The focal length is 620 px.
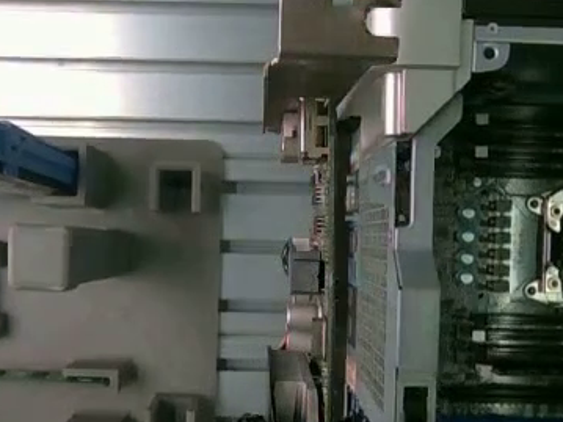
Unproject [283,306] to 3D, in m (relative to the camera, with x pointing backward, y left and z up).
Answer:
(-0.410, -0.001, -0.064)

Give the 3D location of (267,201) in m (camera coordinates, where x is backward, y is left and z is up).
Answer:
(-0.418, 0.010, 0.006)

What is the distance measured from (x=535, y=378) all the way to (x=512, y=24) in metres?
0.24

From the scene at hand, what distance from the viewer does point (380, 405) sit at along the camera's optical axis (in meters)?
0.28

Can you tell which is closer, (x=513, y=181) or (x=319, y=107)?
(x=319, y=107)

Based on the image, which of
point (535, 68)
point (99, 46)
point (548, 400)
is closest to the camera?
point (535, 68)

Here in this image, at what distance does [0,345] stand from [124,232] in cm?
11.3

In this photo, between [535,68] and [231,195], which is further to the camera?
[231,195]

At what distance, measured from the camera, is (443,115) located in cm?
26.5

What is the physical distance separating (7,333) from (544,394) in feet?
1.17

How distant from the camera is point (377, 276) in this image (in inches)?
11.78

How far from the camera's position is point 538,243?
0.40 m

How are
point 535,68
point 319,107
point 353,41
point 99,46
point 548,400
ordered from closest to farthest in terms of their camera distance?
1. point 353,41
2. point 319,107
3. point 535,68
4. point 548,400
5. point 99,46

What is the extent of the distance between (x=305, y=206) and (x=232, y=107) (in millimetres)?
82

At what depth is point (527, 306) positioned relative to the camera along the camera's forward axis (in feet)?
1.30

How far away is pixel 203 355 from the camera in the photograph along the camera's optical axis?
0.41 meters

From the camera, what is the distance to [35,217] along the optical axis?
406mm

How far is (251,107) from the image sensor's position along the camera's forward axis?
0.42 meters

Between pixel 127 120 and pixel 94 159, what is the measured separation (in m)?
0.05

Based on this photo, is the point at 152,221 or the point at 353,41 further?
the point at 152,221

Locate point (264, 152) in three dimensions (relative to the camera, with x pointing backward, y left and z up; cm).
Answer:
(-42.0, 1.2, 3.8)

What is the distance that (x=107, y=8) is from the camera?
424 millimetres

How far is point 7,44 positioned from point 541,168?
0.36 meters
